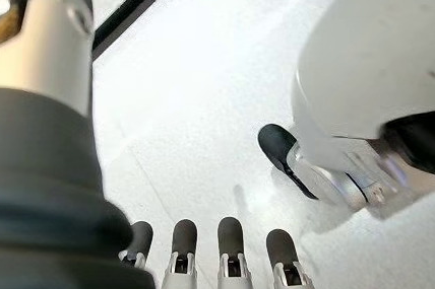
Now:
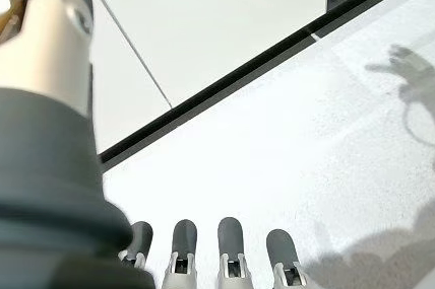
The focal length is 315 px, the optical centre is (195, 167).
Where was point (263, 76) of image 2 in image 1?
out of view
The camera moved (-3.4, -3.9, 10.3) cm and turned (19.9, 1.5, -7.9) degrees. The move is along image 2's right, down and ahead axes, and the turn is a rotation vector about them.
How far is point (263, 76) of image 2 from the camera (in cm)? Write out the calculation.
Same point in image 1: out of view, so can't triangulate
Depth by eye ≈ 71.6 cm
